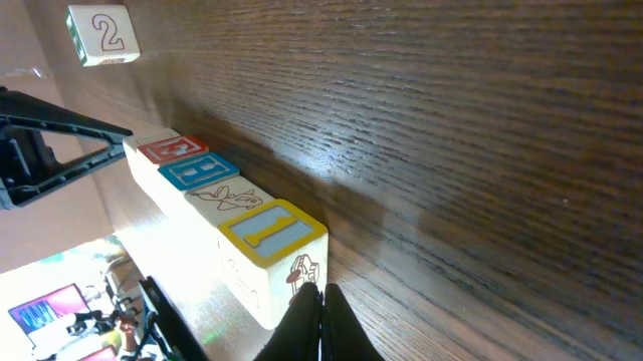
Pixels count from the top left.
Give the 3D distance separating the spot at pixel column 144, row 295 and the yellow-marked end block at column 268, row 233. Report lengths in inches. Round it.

22

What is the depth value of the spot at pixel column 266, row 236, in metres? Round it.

0.11

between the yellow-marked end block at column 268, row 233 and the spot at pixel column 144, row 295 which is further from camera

spot at pixel column 144, row 295

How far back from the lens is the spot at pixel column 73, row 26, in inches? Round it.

7

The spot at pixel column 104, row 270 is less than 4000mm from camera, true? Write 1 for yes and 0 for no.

1

